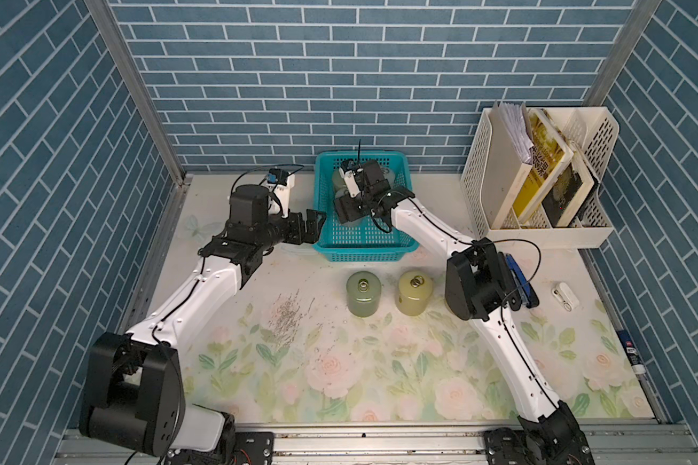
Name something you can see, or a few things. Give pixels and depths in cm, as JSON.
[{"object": "yellow green tea canister", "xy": [363, 286], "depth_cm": 88.4}, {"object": "olive green tea canister", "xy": [413, 297], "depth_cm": 88.7}, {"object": "white small device", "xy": [563, 292], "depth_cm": 94.4}, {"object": "yellow book", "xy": [551, 152], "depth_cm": 94.5}, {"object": "white perforated file holder", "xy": [531, 176], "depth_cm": 101.6}, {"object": "white fabric butterfly", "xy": [191, 222], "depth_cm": 112.1}]
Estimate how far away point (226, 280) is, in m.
0.571
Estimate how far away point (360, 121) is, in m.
1.121
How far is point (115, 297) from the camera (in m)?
0.947
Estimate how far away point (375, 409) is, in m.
0.810
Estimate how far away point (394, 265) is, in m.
1.027
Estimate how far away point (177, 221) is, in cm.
112.4
